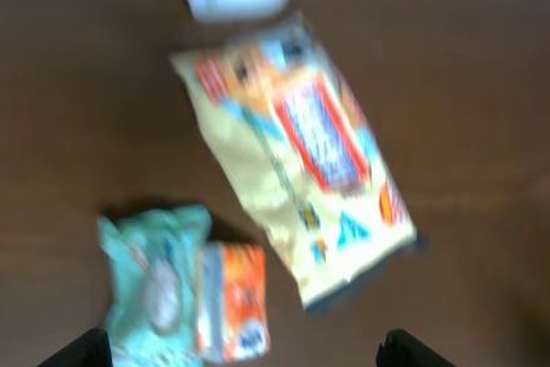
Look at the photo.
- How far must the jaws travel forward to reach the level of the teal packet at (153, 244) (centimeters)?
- About 16.3 cm, forward only.
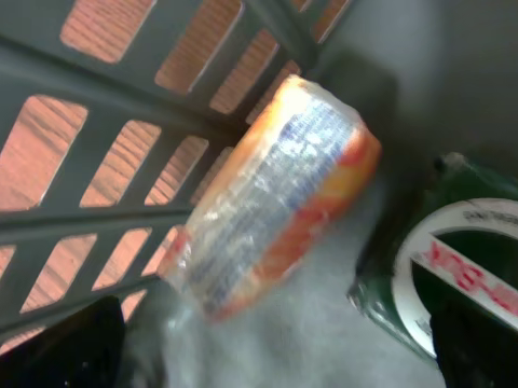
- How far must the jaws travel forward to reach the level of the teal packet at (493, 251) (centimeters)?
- About 1.6 cm, forward only.
